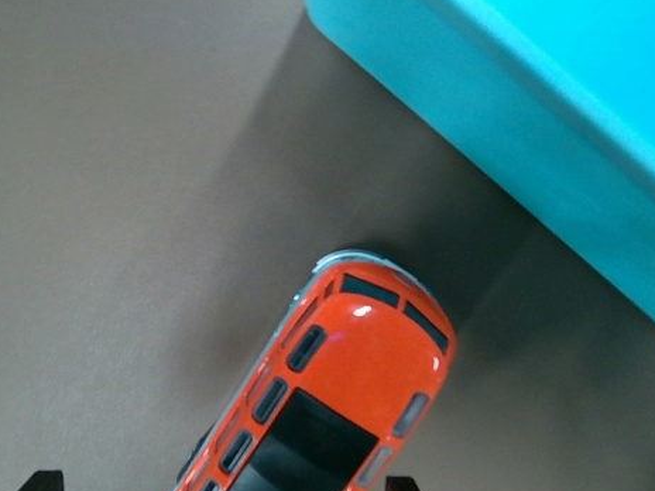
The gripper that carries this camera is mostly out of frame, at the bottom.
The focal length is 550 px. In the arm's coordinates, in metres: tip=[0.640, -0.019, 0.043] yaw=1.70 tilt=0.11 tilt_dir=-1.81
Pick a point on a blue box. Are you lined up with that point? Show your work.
Blue box: pixel (482, 30)
Spot straight below the gripper: (228, 485)
Offset right in the image ≈ 0.054 m
Offset up in the image ≈ 0.108 m
Image right, in the arm's axes = (cos(yaw), sin(yaw)) = (cos(1.70), sin(1.70)) = (-0.129, 0.992)
Image up, in the arm's axes = (-sin(yaw), cos(yaw)) = (-0.992, -0.129)
Move = offset right * image right + offset up * image up = 0.054 * (-0.129, 0.992) + 0.108 * (-0.992, -0.129) = (-0.114, 0.040) m
Goal = tip + move = (0.640, -0.019) + (-0.114, 0.040) = (0.526, 0.021) m
Length of the move = sqrt((-0.114)^2 + 0.040^2) = 0.121 m
Lined up (within 0.02 m)? 0.121 >= 0.02, so no
